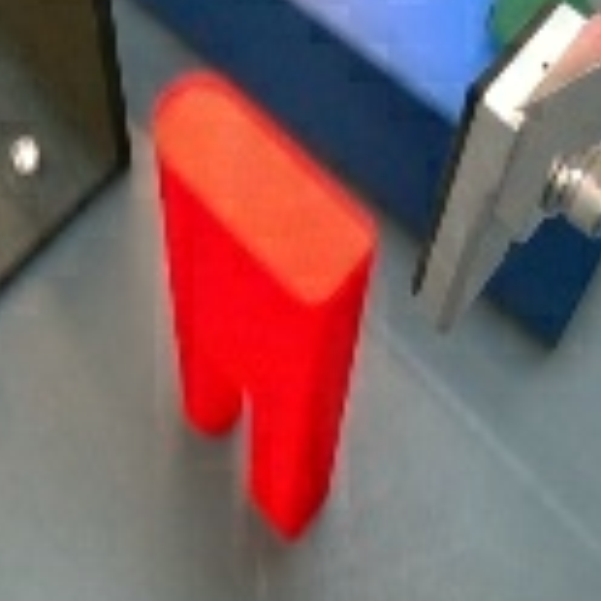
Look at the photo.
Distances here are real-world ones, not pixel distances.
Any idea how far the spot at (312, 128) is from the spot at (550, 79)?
7.2 in
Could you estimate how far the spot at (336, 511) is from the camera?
9.3 in
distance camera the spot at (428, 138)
9.7 in
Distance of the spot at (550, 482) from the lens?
9.6 in
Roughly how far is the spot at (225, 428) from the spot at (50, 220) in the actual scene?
3.4 in
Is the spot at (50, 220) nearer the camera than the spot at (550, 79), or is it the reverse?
the spot at (550, 79)
